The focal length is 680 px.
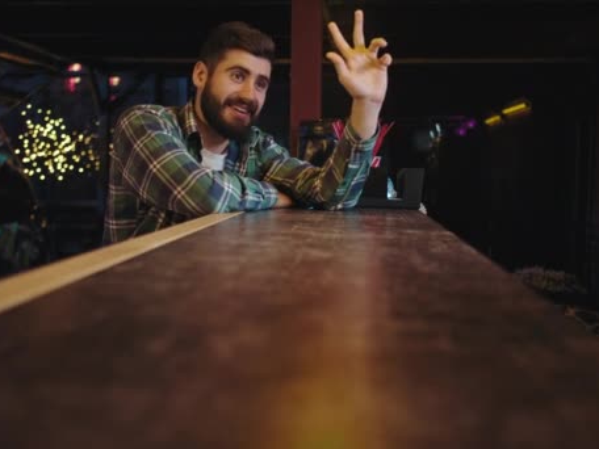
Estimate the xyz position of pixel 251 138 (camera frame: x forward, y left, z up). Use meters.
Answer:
(2.79, 0.20, 0.35)

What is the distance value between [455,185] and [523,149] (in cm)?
364

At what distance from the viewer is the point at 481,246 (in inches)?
456

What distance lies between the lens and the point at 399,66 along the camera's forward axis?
844 centimetres

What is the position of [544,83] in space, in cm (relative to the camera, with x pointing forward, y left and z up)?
(878, -306, 177)

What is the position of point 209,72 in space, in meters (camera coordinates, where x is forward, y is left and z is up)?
(2.55, 0.34, 0.57)

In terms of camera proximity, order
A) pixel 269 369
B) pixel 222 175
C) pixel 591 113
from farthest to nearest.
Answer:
pixel 591 113 → pixel 222 175 → pixel 269 369

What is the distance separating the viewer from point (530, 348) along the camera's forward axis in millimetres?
455

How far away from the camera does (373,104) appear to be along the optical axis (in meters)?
2.31

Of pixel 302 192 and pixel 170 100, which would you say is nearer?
pixel 302 192

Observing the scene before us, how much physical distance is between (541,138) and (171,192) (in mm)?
7909

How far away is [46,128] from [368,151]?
7.25m

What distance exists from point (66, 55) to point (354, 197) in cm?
614

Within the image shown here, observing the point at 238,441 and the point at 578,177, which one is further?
the point at 578,177

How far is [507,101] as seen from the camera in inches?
404

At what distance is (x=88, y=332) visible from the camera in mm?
464

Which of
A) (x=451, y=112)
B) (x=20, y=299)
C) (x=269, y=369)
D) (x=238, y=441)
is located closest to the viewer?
(x=238, y=441)

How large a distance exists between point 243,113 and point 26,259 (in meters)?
5.49

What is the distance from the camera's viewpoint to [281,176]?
275 centimetres

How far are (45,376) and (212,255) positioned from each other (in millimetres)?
590

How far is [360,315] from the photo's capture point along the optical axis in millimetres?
552

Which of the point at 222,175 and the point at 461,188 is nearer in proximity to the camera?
the point at 222,175

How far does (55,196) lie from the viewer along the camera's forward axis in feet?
34.7
